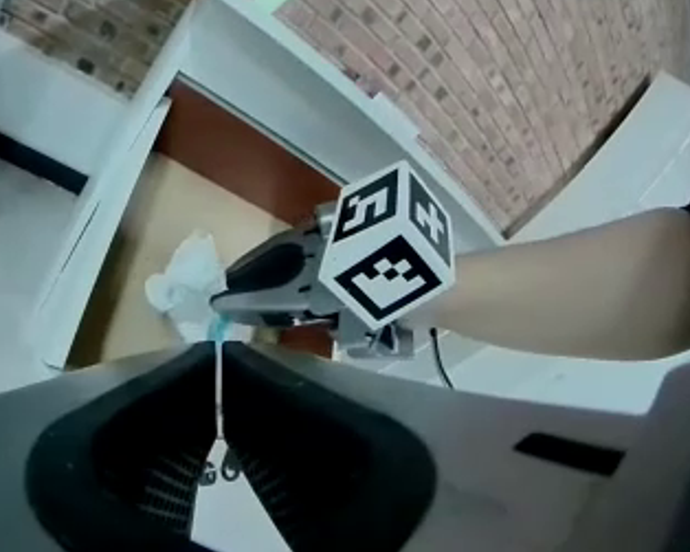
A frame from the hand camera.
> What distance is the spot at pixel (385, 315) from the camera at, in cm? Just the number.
24.6
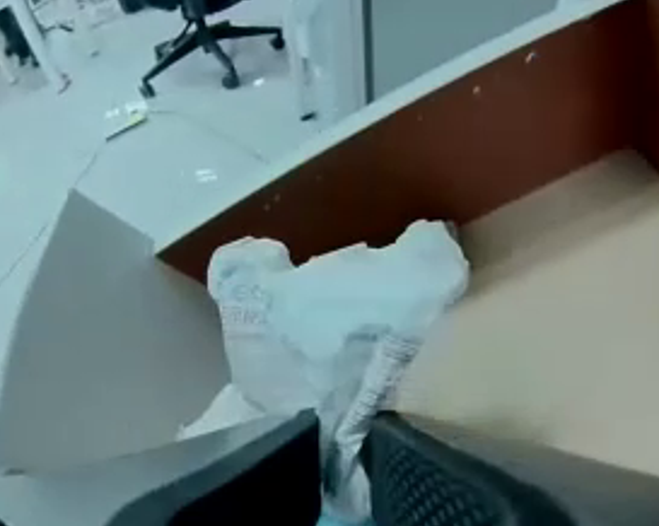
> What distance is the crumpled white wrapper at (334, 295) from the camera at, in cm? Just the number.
11.3
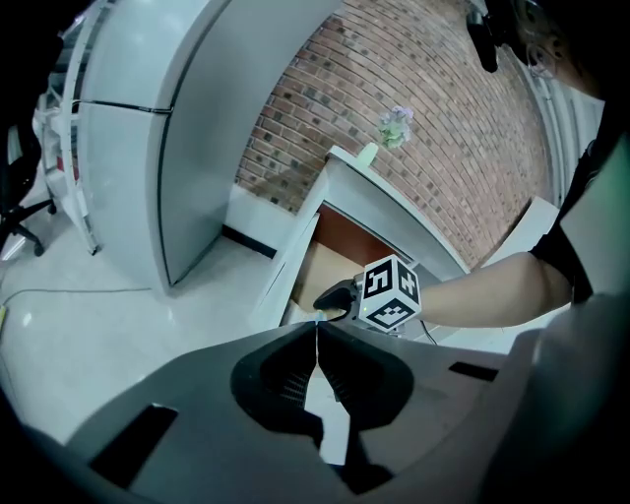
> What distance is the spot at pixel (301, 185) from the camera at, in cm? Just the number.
84.3
